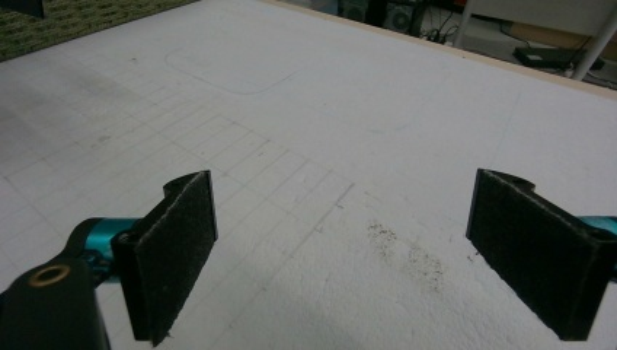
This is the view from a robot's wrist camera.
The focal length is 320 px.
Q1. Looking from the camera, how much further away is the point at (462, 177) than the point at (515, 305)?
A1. 2.6 inches.

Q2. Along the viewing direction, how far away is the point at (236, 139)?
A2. 10.0 inches.

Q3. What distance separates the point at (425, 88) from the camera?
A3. 12.6 inches.

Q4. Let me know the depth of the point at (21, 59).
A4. 13.6 inches.

